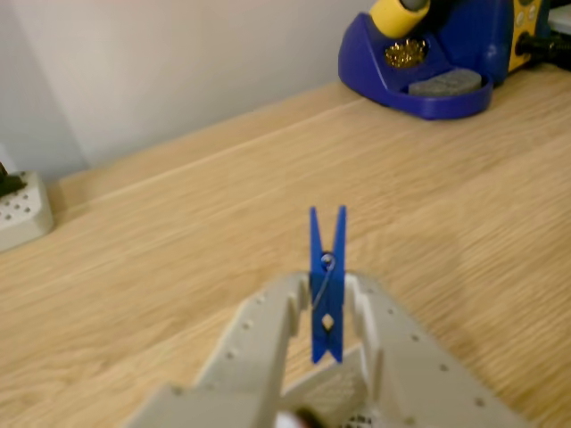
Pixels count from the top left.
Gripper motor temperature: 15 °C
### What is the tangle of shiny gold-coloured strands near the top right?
It looks like a brass wool tip cleaner for a soldering iron.

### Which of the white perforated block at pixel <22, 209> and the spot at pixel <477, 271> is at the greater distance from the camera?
The white perforated block at pixel <22, 209>

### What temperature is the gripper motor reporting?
15 °C

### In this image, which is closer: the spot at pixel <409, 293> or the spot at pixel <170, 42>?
The spot at pixel <409, 293>

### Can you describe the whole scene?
A pale two-fingered gripper is at a blue clothespin above a light wooden tabletop. A blue stand with yellow parts sits near the back on the right, and a white piece with holes is at the left edge. A plain pale wall is behind the table.

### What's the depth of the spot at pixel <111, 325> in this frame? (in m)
0.213 metres

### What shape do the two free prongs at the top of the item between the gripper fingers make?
They make a narrow V shape that opens upward.

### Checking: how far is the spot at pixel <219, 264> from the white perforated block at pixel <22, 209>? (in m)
0.180 metres

